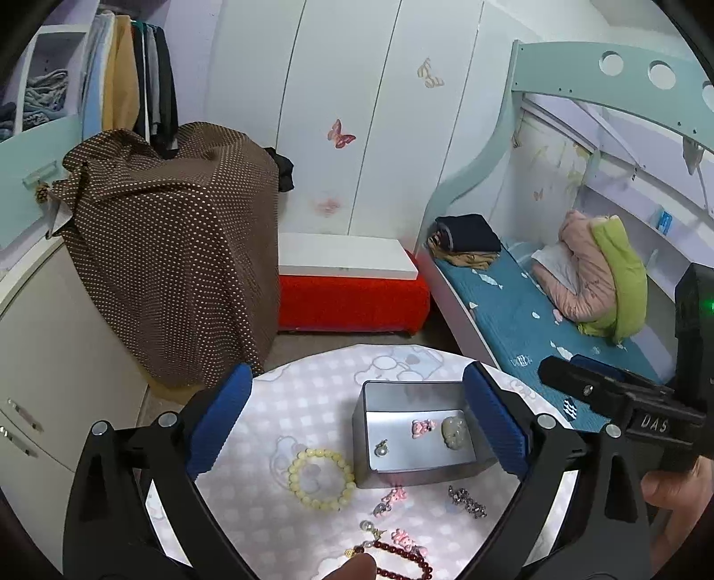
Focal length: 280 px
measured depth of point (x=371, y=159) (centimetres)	114.9
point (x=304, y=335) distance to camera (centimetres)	126.8
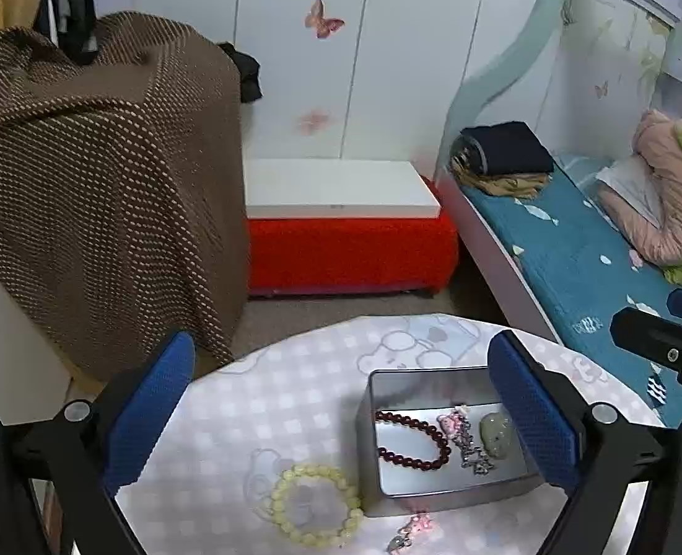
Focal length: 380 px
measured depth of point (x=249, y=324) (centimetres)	121.2
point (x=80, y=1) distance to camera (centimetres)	62.4
